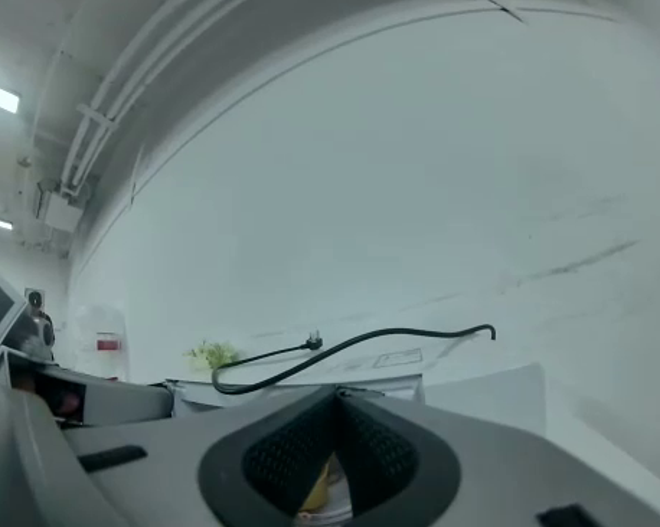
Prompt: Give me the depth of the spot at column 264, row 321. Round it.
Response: 61 centimetres

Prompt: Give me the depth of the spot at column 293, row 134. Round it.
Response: 75 centimetres

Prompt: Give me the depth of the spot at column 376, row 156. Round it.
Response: 58 centimetres

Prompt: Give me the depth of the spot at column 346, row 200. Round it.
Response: 59 centimetres

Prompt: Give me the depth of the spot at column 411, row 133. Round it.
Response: 55 centimetres

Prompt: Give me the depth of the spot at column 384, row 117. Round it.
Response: 61 centimetres

